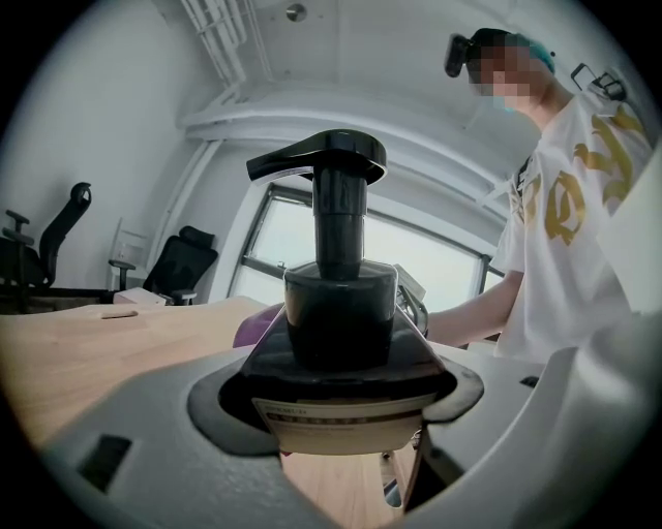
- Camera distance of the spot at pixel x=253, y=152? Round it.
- About 1.3 meters.
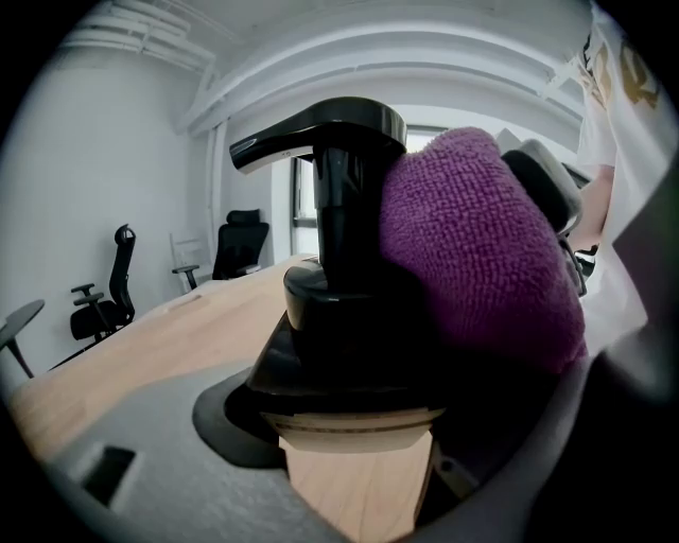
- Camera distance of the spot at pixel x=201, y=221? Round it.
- About 1.4 meters.
